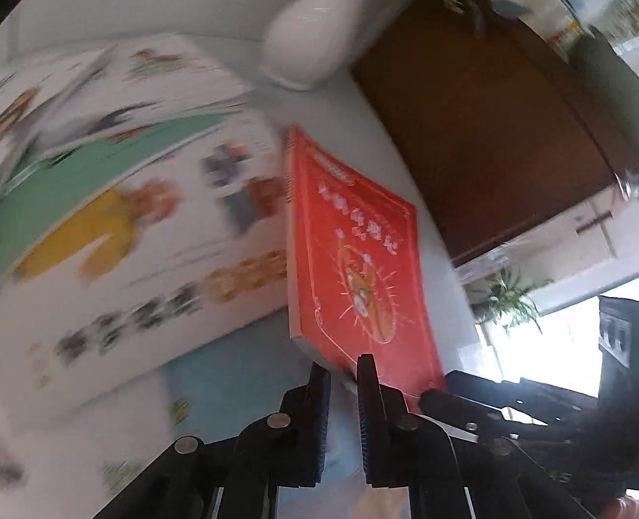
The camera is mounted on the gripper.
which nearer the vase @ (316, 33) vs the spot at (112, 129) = spot at (112, 129)
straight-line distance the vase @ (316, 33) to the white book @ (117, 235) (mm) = 266
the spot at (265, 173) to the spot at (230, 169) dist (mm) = 25
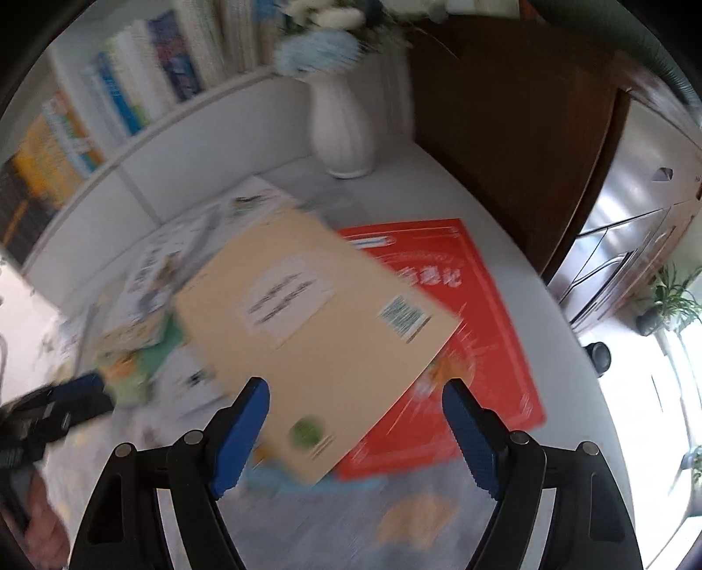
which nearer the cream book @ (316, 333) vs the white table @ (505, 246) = cream book
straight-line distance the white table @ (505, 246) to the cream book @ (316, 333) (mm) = 233
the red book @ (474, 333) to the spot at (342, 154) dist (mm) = 280
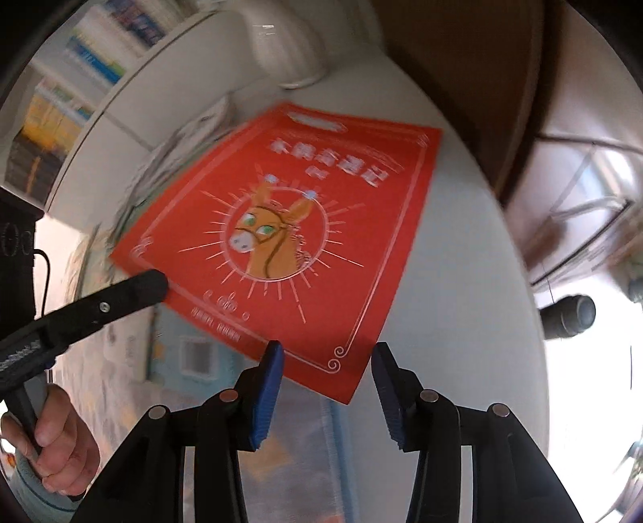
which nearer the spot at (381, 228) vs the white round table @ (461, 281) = white round table @ (461, 281)
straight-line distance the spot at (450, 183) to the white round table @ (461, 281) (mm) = 82
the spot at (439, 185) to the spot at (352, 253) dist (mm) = 90
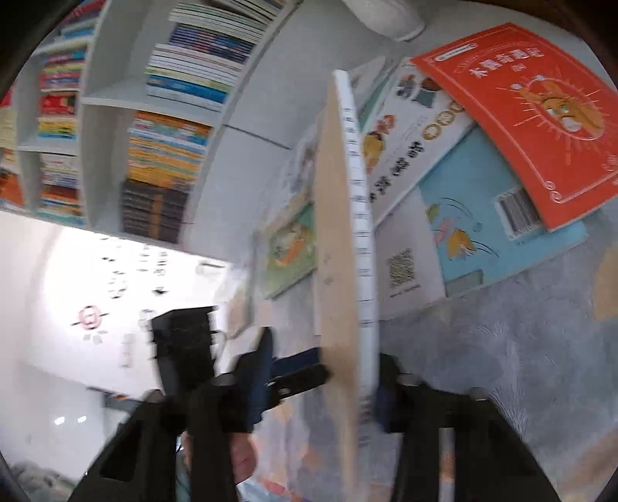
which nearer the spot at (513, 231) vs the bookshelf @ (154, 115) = spot at (513, 231)
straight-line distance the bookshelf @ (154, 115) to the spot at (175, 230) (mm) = 404
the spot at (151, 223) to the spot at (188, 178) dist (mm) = 218
